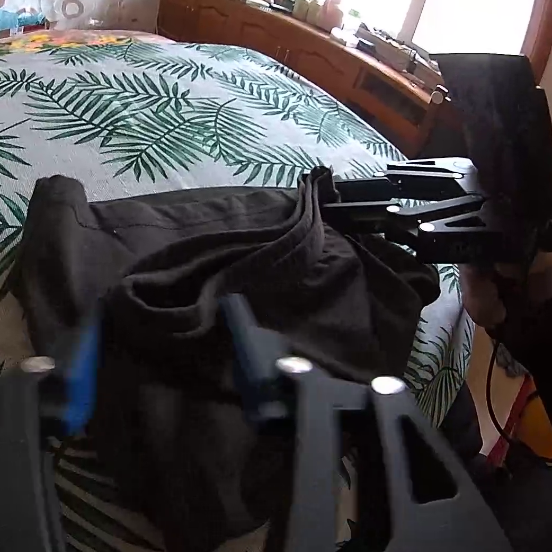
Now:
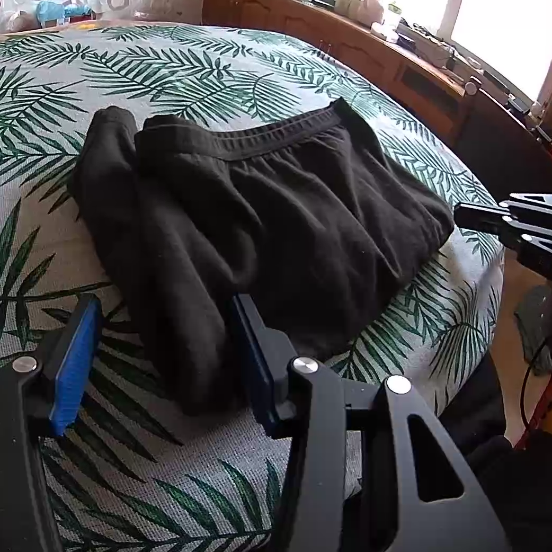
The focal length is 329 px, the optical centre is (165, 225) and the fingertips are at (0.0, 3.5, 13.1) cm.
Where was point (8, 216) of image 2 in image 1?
out of view
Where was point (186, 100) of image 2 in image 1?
[141, 143]
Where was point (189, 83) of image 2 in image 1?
[144, 119]
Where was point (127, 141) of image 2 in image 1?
[74, 223]
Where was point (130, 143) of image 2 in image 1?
[78, 226]
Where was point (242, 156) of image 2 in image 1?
[207, 237]
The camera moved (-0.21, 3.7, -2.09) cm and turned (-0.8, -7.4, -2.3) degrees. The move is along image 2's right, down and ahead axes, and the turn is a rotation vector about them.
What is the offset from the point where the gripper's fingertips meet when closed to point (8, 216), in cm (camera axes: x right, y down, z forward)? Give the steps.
In image 1: out of view, so can't triangulate
Depth by eye ≈ 14.9 cm
Right of the camera ≈ -7.7 cm
Down from the camera ≈ -0.4 cm
Offset = (right, down, depth) - fingertips = (-7.7, -0.4, 14.9) - (0.0, 3.5, 13.1) = (-7.7, -3.9, 1.8) cm
Would closing now pinch that exact spot? no
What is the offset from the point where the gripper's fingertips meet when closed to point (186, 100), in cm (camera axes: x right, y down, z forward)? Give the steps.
In image 1: (141, 143)
Lens distortion: too large to triangulate
Depth by eye ≈ 24.2 cm
Right of the camera ≈ 1.7 cm
Down from the camera ≈ -9.6 cm
Offset = (right, down, depth) - fingertips = (1.7, -9.6, 24.2) - (0.0, 3.5, 13.1) = (1.7, -13.1, 11.1) cm
Would closing now pinch that exact spot? no
